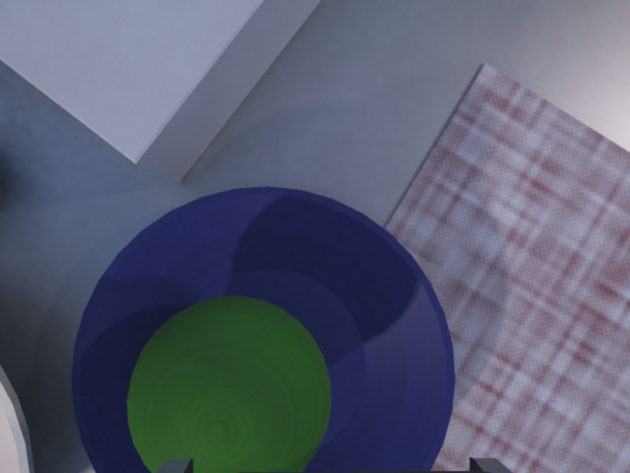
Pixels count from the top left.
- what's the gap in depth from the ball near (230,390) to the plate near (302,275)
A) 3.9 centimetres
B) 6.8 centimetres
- B) 6.8 centimetres
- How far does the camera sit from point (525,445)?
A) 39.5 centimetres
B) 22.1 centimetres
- B) 22.1 centimetres
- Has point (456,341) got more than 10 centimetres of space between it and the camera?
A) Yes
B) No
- A) Yes
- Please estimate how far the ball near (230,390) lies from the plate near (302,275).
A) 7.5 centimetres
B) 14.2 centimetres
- A) 7.5 centimetres
